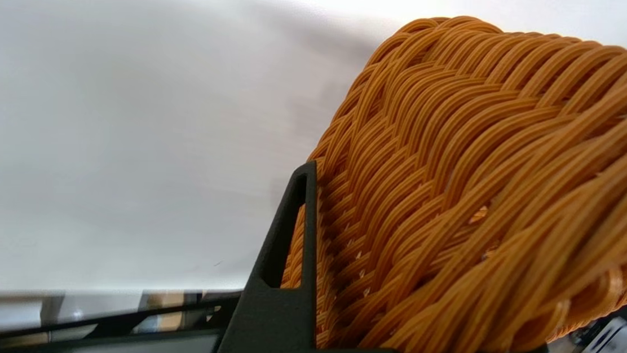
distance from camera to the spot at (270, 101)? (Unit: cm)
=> About 22.9 cm.
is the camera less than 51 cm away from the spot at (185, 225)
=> Yep.
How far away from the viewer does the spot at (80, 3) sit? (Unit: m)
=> About 0.168 m.
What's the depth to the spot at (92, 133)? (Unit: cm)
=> About 19.5 cm.
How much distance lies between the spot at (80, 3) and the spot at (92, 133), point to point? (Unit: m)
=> About 0.062 m.
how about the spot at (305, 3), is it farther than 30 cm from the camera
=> Nope.
